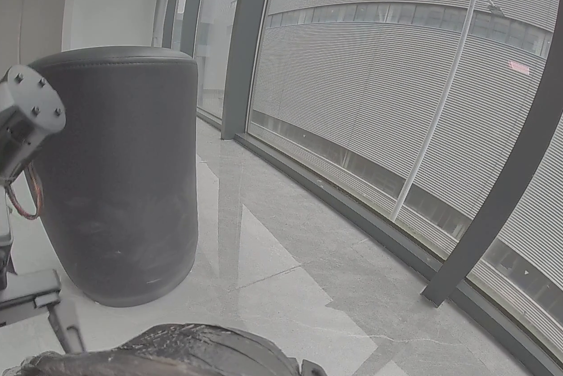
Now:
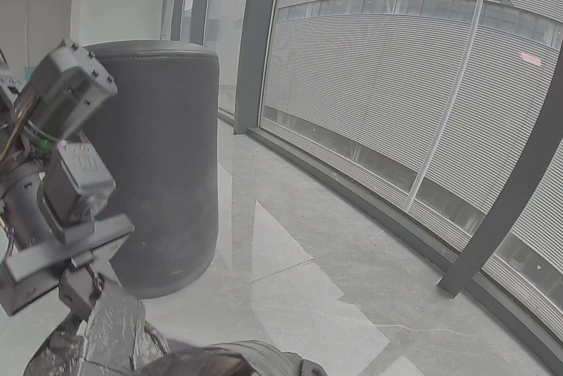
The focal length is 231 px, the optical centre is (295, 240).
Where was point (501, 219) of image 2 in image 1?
[487, 225]
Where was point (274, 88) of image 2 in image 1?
[264, 94]
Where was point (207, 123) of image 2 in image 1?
[185, 130]
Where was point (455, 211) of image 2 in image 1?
[443, 218]
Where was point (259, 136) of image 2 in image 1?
[246, 141]
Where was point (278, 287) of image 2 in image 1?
[258, 297]
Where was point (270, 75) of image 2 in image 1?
[259, 81]
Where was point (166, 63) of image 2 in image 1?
[139, 70]
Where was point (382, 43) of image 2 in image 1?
[370, 50]
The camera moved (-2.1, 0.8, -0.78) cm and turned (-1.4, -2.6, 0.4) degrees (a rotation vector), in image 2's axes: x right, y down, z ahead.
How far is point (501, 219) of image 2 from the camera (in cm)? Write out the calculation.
Match in image 1: (487, 225)
Lens distortion: too large to triangulate
Depth by eye ≈ 43.4 cm
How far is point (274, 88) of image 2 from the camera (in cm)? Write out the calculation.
Match in image 1: (264, 94)
Lens distortion: too large to triangulate
Depth by eye ≈ 122.2 cm
